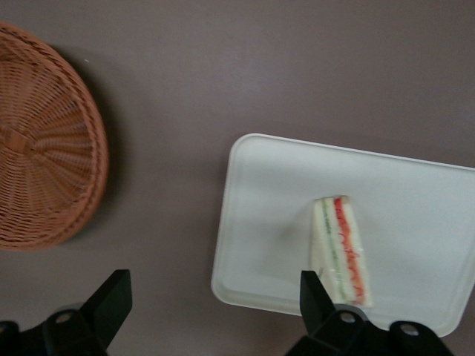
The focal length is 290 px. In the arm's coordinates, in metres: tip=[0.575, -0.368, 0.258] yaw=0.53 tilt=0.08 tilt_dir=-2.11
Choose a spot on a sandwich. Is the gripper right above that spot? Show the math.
Sandwich: at (339, 248)
Going straight down, the gripper lands at: (241, 182)
Gap right in the picture ≈ 0.121 m
Gap up in the picture ≈ -0.066 m
Picture right, in the arm's axes = (cos(yaw), sin(yaw)) = (cos(0.53), sin(0.53)) = (0.863, 0.506)
Picture up, in the arm's axes = (-sin(yaw), cos(yaw)) = (-0.506, 0.863)
Move = gap right × picture right + gap up × picture up = 0.121 × (0.863, 0.506) + (-0.066) × (-0.506, 0.863) = (0.138, 0.004) m
Goal = tip + move = (0.575, -0.368) + (0.138, 0.004) = (0.713, -0.364) m
Distance to move = √(0.138² + 0.004²) = 0.138 m
Lined up (within 0.02 m)? 0.138 ≥ 0.02, so no
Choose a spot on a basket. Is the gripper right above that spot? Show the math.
Basket: at (38, 186)
Going straight down, the gripper lands at: (241, 182)
Gap right in the picture ≈ -0.297 m
Gap up in the picture ≈ -0.004 m
Picture right, in the arm's axes = (cos(yaw), sin(yaw)) = (cos(0.53), sin(0.53)) = (0.863, 0.506)
Picture up, in the arm's axes = (-sin(yaw), cos(yaw)) = (-0.506, 0.863)
Move = gap right × picture right + gap up × picture up = -0.297 × (0.863, 0.506) + (-0.004) × (-0.506, 0.863) = (-0.254, -0.154) m
Goal = tip + move = (0.575, -0.368) + (-0.254, -0.154) = (0.321, -0.522) m
Distance to move = √((-0.254)² + (-0.154)²) = 0.297 m
Lined up (within 0.02 m)? 0.297 ≥ 0.02, so no
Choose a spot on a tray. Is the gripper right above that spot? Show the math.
Tray: at (415, 200)
Going straight down, the gripper lands at: (241, 182)
Gap right in the picture ≈ 0.241 m
Gap up in the picture ≈ -0.024 m
Picture right, in the arm's axes = (cos(yaw), sin(yaw)) = (cos(0.53), sin(0.53)) = (0.863, 0.506)
Picture up, in the arm's axes = (-sin(yaw), cos(yaw)) = (-0.506, 0.863)
Move = gap right × picture right + gap up × picture up = 0.241 × (0.863, 0.506) + (-0.024) × (-0.506, 0.863) = (0.220, 0.101) m
Goal = tip + move = (0.575, -0.368) + (0.220, 0.101) = (0.795, -0.267) m
Distance to move = √(0.220² + 0.101²) = 0.242 m
Lined up (within 0.02 m)? 0.242 ≥ 0.02, so no
